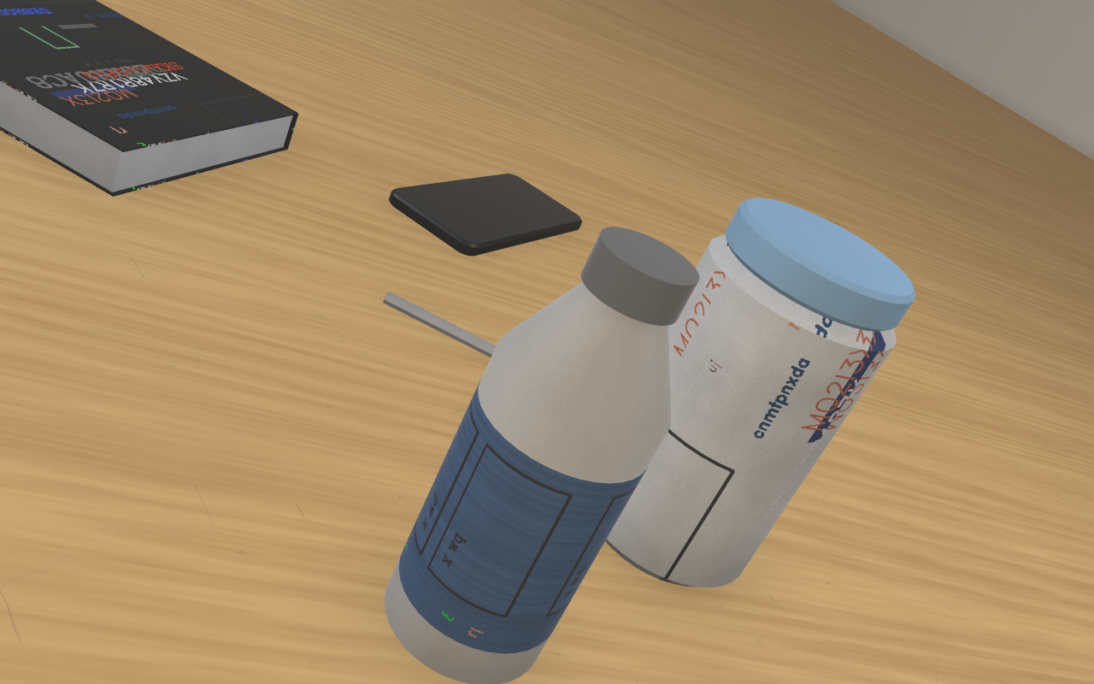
d(the surface at <672, 368>, the bottle near <542, 465>): 0.110 metres
the jar near <758, 386> z-depth: 0.348 metres
camera distance difference the phone near <485, 212> vs the bottle near <542, 465>: 0.356 metres
the surface at <869, 346> z distance from camera: 0.345 metres
more distant of the surface at <1008, 44> / the surface at <488, 474>: The surface at <1008, 44>
3D distance between the surface at <440, 164> and the jar near <758, 386>: 0.400 metres
nearest pick (the surface at <440, 164>, the surface at <672, 368>): The surface at <672, 368>
the surface at <788, 388> distance to camera: 0.346 metres
